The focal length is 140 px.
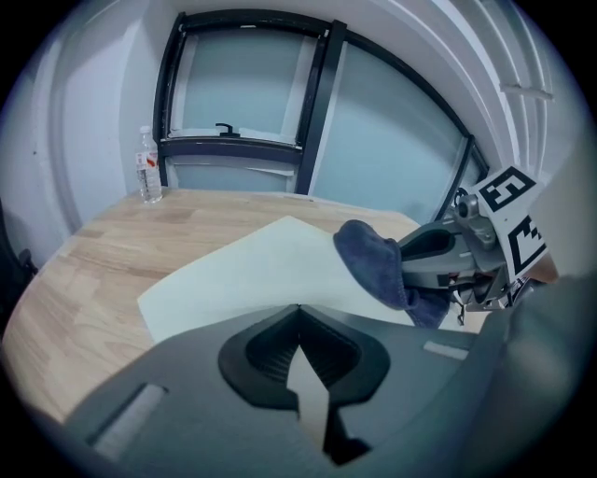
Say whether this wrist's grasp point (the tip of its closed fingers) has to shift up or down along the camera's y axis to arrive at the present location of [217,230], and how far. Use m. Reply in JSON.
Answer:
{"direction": "up", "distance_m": 0.067}

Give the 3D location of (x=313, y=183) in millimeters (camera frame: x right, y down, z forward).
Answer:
(107, -362, 917)

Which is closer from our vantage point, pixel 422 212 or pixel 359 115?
pixel 359 115

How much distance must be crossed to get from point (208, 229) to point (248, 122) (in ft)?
2.49

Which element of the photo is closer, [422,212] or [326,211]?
[326,211]

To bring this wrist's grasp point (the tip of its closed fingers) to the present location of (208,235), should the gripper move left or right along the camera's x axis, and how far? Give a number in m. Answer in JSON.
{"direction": "left", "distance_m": 0.189}

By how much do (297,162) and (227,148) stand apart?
416mm

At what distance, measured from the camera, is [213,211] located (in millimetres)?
340

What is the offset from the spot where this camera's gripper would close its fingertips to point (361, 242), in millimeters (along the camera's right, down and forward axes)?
(77, -46, 70)

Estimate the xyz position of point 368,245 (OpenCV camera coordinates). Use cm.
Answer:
(9.2, 1.1, 17.1)

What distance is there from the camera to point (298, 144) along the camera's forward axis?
72.6 centimetres

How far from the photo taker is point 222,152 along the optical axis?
0.68 meters

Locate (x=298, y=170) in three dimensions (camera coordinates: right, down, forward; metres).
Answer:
(-0.001, -0.405, 0.812)

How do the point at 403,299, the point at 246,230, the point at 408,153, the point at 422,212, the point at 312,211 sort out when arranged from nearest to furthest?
the point at 403,299 → the point at 246,230 → the point at 312,211 → the point at 408,153 → the point at 422,212

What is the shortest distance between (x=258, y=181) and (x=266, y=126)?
0.34 meters

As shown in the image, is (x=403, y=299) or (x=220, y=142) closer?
(x=403, y=299)

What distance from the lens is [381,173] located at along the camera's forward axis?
0.94m

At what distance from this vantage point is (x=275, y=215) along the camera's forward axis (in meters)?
0.39

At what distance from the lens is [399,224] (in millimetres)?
564

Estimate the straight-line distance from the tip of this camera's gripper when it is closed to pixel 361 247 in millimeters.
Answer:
109

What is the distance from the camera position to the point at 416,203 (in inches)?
45.90

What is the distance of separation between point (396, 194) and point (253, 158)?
1.19 meters

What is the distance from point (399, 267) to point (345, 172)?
0.94m

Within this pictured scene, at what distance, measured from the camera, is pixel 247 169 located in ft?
2.64

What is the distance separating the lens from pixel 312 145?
2.298 ft

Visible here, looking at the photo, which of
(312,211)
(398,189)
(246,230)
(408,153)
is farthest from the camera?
(398,189)

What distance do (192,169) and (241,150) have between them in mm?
361
